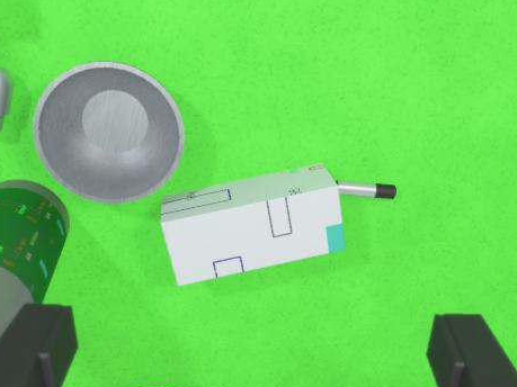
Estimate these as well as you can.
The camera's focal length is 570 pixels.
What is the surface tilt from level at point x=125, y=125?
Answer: ~0 degrees.
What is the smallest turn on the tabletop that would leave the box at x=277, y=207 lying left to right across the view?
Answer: ~10 degrees.
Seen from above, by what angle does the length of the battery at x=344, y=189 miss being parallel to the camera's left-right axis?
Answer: ~8 degrees.
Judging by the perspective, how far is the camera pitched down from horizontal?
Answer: ~66 degrees.
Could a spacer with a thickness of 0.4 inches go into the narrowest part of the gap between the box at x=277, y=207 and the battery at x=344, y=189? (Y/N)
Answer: N.
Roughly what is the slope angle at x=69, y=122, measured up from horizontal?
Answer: ~42 degrees.
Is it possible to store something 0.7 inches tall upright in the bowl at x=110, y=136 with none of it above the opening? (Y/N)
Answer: Y.
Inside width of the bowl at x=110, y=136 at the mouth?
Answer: ~3.2 inches.
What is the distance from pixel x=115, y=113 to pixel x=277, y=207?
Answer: ~4.7 inches.
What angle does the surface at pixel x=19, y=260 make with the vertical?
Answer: ~0 degrees.
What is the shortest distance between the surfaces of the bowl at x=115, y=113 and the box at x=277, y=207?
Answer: ~0.6 inches.
